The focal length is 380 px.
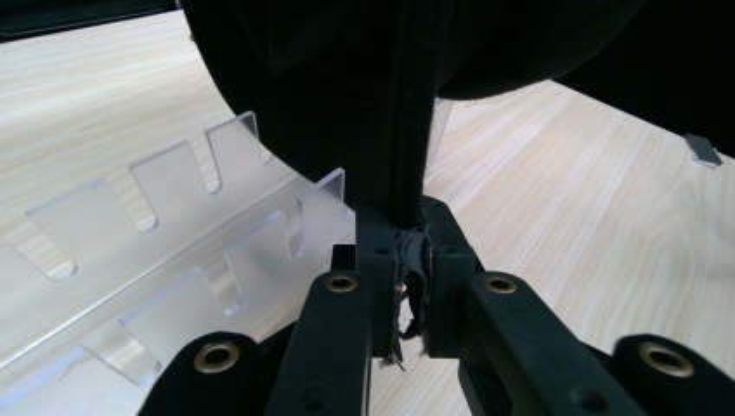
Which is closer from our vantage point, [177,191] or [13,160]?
[177,191]

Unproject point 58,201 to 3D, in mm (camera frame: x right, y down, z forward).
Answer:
(-121, -3, 145)

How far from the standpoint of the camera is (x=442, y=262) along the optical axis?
0.080 meters

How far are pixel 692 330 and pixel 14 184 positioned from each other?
43.2cm

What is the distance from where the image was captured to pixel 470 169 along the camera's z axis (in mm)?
309

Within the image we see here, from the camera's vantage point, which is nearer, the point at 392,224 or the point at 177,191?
the point at 392,224

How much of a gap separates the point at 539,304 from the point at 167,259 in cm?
20.4

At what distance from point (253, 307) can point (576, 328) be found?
0.181m

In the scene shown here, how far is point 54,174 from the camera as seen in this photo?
24.9 cm

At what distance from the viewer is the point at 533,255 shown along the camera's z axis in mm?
253

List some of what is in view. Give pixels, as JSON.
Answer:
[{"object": "clear plastic rack", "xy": [163, 252]}]

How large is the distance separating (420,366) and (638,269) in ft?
0.580

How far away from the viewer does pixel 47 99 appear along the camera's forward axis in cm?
30.2

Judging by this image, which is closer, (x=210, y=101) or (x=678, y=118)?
(x=210, y=101)

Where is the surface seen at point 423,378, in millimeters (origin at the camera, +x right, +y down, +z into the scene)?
(28, 85, 186)

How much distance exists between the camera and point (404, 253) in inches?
3.57

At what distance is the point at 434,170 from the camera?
30.2 centimetres

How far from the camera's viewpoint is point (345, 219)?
0.207 meters
